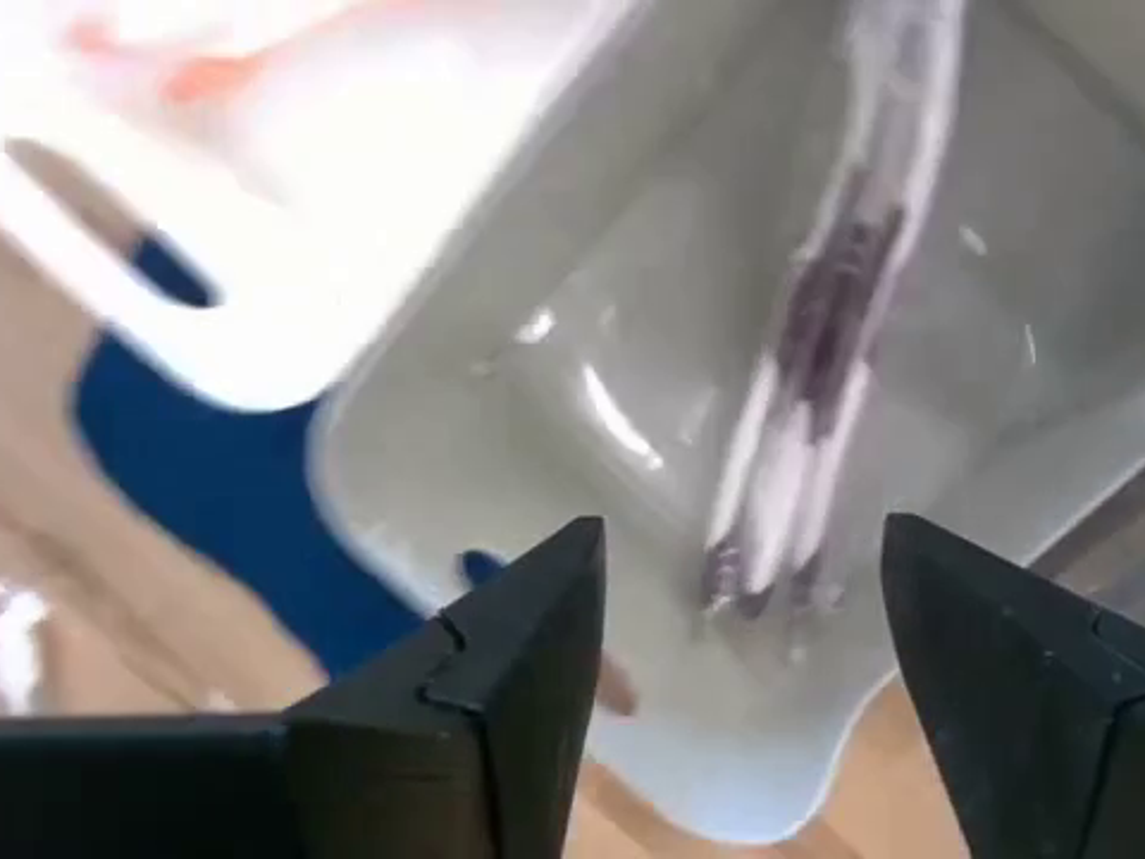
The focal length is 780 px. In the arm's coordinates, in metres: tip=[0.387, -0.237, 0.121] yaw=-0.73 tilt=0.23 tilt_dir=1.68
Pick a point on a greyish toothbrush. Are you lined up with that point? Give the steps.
Greyish toothbrush: at (817, 359)
Going straight down, the gripper lands at: (794, 411)
Offset right in the picture ≈ 0.006 m
Offset up in the picture ≈ 0.015 m
Picture right, in the arm's axes = (cos(yaw), sin(yaw)) = (cos(-0.73), sin(-0.73)) = (0.745, -0.667)
Picture up, in the arm's axes = (-sin(yaw), cos(yaw)) = (0.667, 0.745)
Move = offset right × picture right + offset up × picture up = 0.006 × (0.745, -0.667) + 0.015 × (0.667, 0.745) = (0.014, 0.007) m
Goal = tip + move = (0.387, -0.237) + (0.014, 0.007) = (0.401, -0.230) m
Distance to move = √(0.014² + 0.007²) = 0.016 m
Lined up (within 0.02 m)? 0.016 < 0.02, so yes
